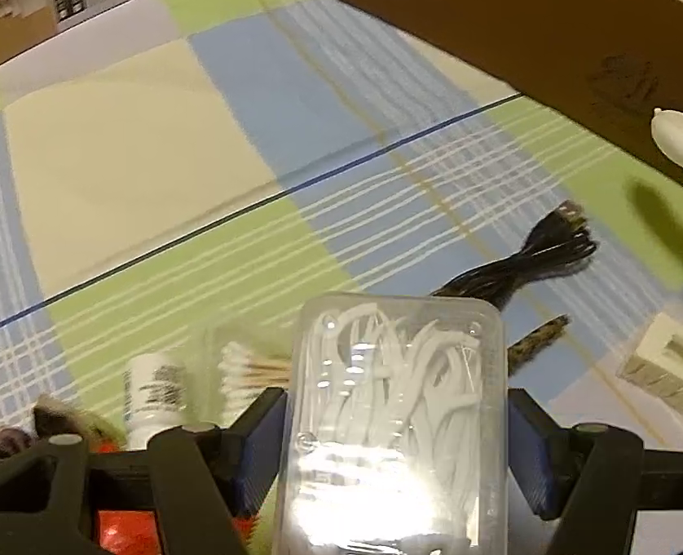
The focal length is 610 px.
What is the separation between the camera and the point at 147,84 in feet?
1.27

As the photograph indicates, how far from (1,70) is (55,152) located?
4.77 inches

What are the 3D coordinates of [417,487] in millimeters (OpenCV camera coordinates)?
(16, 46, 127)

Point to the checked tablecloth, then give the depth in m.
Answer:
(100, 191), 0.334 m

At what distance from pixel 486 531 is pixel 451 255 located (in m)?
0.21

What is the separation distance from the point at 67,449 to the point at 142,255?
0.780ft

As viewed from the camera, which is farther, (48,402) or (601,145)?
(601,145)

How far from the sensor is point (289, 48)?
0.41 metres

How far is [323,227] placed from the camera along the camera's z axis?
0.33 metres

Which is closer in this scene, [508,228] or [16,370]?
[16,370]

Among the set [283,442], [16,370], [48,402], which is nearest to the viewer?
[283,442]

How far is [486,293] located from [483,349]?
0.15 meters

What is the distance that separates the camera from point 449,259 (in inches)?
12.51

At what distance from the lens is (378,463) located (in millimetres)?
131

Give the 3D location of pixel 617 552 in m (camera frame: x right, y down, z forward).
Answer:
(0.032, 0.034, 0.062)

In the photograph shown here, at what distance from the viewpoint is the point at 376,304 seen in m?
0.16

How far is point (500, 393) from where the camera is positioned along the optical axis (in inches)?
5.44

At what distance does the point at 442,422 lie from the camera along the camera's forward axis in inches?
5.33

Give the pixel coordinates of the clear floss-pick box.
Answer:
[398, 428]
